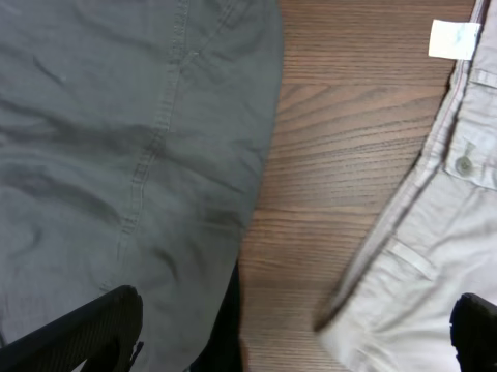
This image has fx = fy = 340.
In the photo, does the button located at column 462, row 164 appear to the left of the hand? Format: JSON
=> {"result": false}
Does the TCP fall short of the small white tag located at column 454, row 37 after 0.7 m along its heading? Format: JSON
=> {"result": false}
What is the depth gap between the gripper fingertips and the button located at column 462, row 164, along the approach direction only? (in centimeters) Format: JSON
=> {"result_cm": 23.6}
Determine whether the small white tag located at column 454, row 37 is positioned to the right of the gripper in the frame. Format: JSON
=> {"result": true}
